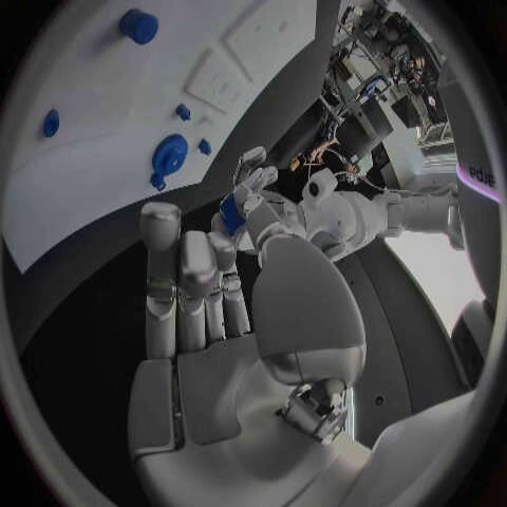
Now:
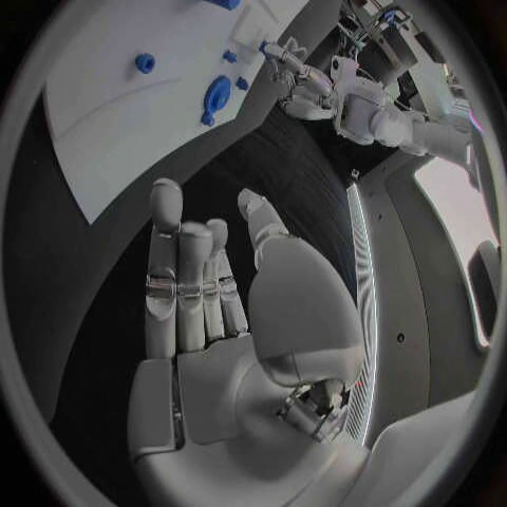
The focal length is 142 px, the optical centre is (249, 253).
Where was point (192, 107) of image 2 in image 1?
[136, 166]
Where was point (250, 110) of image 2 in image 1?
[220, 175]
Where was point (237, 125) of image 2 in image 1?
[203, 189]
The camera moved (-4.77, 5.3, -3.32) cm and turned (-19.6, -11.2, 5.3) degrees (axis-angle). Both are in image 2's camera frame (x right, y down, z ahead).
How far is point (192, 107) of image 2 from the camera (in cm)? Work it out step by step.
Same point in image 1: (136, 166)
Lens distortion: too large to triangulate
Depth ≈ 16.4 cm
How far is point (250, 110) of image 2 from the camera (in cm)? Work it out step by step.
Same point in image 1: (220, 175)
Lens distortion: too large to triangulate
Depth ≈ 39.8 cm
